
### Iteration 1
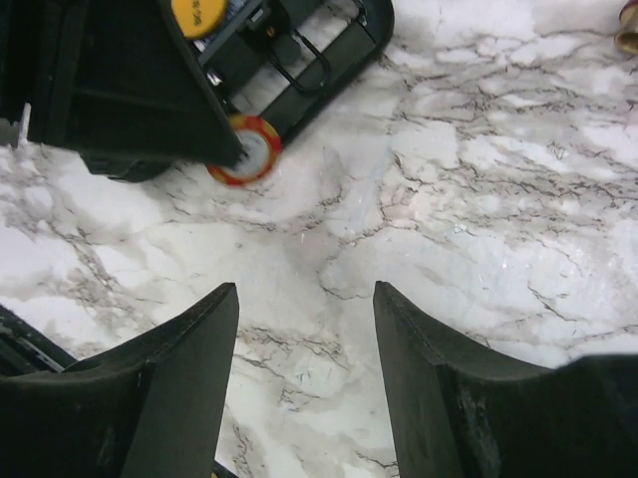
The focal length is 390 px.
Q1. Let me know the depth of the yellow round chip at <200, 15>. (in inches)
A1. 10.8

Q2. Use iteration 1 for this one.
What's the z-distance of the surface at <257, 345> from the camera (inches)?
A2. 10.9


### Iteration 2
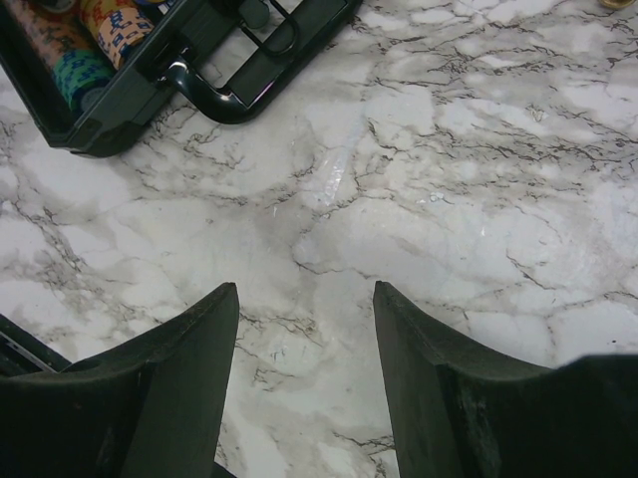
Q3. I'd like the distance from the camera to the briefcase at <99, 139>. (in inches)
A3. 10.6

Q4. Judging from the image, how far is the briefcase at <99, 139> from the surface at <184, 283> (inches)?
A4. 4.6

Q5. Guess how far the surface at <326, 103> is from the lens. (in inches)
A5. 9.9

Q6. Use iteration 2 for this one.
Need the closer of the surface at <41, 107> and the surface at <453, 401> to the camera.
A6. surface at <453, 401>

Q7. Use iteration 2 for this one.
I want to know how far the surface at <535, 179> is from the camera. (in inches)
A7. 8.2


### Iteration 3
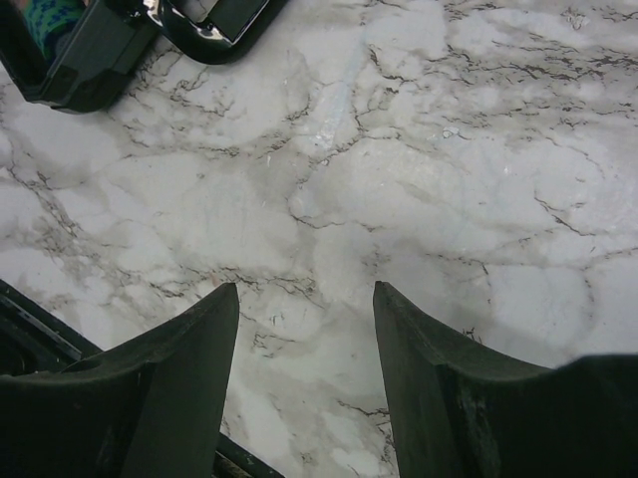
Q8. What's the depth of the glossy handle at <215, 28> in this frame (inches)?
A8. 8.7

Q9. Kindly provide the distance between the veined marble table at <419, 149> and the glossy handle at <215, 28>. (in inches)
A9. 5.3

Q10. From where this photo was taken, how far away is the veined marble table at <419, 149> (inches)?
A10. 7.8

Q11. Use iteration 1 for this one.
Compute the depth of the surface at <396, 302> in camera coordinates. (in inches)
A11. 4.6

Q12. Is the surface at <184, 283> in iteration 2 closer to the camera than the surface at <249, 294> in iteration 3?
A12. No.

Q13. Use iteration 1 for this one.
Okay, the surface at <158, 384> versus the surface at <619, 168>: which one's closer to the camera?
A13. surface at <158, 384>

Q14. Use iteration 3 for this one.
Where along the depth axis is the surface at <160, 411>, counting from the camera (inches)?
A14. 3.0

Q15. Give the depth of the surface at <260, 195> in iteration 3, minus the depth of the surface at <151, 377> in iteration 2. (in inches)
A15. 6.4

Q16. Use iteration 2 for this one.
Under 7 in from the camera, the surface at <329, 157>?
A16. No.

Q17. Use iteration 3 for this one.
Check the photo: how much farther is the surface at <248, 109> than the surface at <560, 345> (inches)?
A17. 2.5

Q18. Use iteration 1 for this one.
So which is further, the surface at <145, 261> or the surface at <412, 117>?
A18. surface at <145, 261>

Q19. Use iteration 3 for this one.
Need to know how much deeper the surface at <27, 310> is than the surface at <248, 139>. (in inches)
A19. 3.6

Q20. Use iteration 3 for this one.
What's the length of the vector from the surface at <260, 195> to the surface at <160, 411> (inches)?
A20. 6.7

